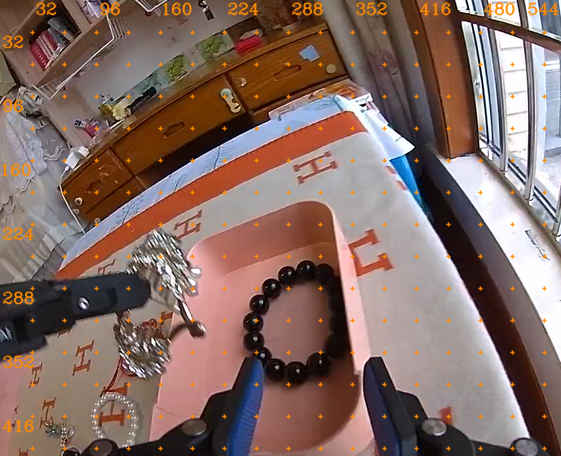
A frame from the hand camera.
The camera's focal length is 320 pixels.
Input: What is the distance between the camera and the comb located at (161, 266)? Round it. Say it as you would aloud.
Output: Five inches.
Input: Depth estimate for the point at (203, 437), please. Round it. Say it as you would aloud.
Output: Three inches.
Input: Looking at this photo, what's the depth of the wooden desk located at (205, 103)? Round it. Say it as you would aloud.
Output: Thirty-eight inches.
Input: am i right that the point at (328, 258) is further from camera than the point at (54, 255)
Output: No.
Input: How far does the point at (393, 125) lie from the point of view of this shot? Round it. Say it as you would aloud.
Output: Forty inches.
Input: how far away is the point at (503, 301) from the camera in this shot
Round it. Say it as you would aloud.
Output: Twenty-three inches.
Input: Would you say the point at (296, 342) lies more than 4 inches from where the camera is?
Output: Yes.
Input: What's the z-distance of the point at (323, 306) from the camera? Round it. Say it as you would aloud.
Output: Nine inches.
